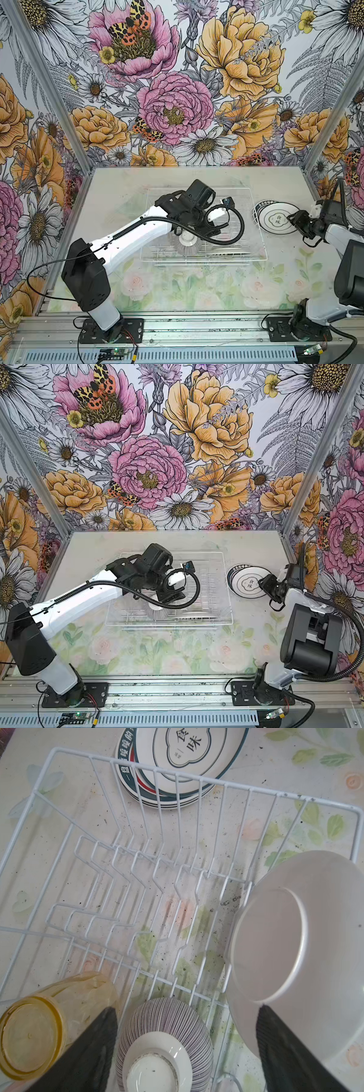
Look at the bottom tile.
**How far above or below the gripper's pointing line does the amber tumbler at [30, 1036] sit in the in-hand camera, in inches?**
down: 3.5 inches

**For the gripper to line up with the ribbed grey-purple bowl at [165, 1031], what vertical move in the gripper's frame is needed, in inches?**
down: 4.5 inches

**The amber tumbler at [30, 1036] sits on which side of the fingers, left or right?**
left

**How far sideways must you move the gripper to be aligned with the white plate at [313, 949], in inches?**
right: 3.4 inches

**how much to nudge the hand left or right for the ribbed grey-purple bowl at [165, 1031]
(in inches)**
left: 0.8 inches

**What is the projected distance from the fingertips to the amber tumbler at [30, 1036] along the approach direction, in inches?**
~2.0 inches

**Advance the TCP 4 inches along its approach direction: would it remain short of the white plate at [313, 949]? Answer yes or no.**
no

